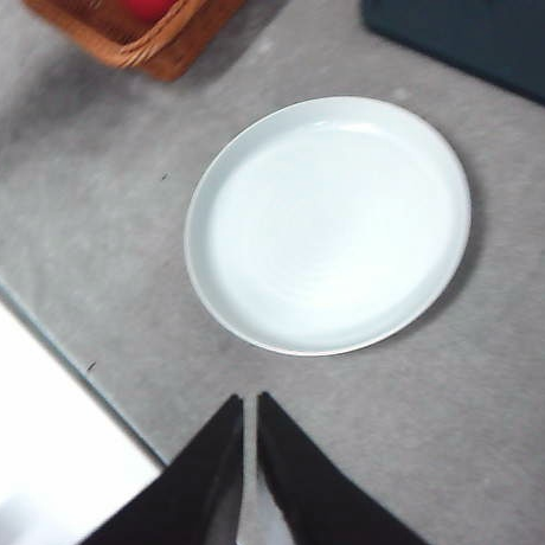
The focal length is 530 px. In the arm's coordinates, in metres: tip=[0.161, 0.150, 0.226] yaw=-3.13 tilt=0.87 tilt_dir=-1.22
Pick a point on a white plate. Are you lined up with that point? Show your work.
White plate: pixel (328, 222)
Where the gripper would land if it went straight down: (380, 484)
Error right in the image ≈ -0.016 m
Error up in the image ≈ 0.165 m
Image right, in the arm's axes = (cos(yaw), sin(yaw)) = (cos(-3.13), sin(-3.13)) = (-1.000, -0.012)
Image up, in the arm's axes = (-sin(yaw), cos(yaw)) = (0.012, -1.000)
Move = error right × image right + error up × image up = -0.016 × (-1.000, -0.012) + 0.165 × (0.012, -1.000) = (0.018, -0.165) m
Goal = tip + move = (0.161, 0.150) + (0.018, -0.165) = (0.179, -0.015) m
Distance to move = √(0.018² + (-0.165)²) = 0.166 m
Lined up (within 0.02 m)? 0.166 ≥ 0.02, so no
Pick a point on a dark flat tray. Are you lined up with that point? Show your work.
Dark flat tray: pixel (500, 53)
Where the gripper would land if it went straight down: (380, 484)
Error right in the image ≈ 0.107 m
Error up in the image ≈ 0.267 m
Image right, in the arm's axes = (cos(yaw), sin(yaw)) = (cos(-3.13), sin(-3.13)) = (-1.000, -0.012)
Image up, in the arm's axes = (-sin(yaw), cos(yaw)) = (0.012, -1.000)
Move = error right × image right + error up × image up = 0.107 × (-1.000, -0.012) + 0.267 × (0.012, -1.000) = (-0.104, -0.268) m
Goal = tip + move = (0.161, 0.150) + (-0.104, -0.268) = (0.057, -0.118) m
Distance to move = √((-0.104)² + (-0.268)²) = 0.287 m
Lined up (within 0.02 m)? 0.287 ≥ 0.02, so no
